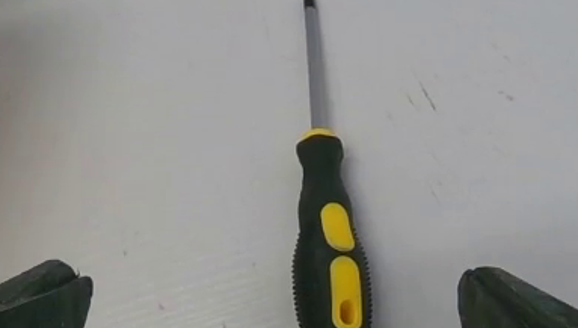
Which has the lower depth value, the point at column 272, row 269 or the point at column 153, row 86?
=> point at column 272, row 269
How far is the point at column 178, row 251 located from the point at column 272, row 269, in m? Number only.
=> 0.041
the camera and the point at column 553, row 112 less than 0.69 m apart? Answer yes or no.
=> Yes
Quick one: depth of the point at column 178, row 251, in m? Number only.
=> 0.272
